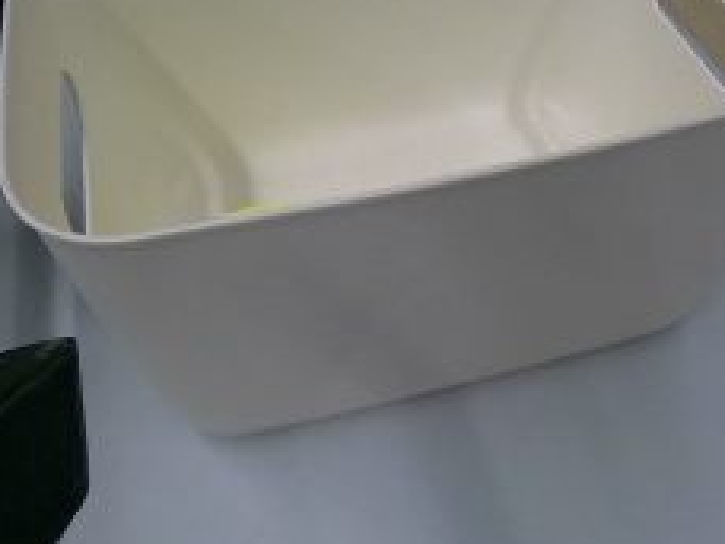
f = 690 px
Looking through the camera, the spot at pixel 125,405 is about 30.4 cm away.
Looking through the camera, the spot at pixel 634,182 is about 19.9 cm away.
Looking through the camera, the spot at pixel 424,221 is about 18.7 cm away.
